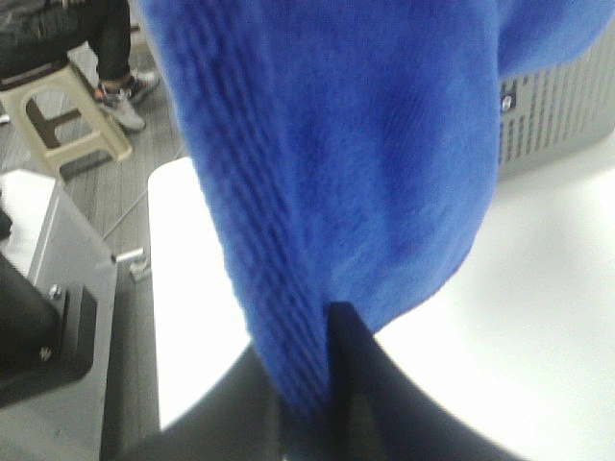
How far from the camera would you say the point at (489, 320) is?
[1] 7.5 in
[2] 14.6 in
[2]
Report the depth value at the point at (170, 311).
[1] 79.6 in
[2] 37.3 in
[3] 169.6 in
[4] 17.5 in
[4]
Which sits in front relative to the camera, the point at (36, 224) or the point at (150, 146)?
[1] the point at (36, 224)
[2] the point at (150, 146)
[1]
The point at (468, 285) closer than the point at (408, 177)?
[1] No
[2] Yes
[1]
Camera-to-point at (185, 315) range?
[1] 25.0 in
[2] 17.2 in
[2]
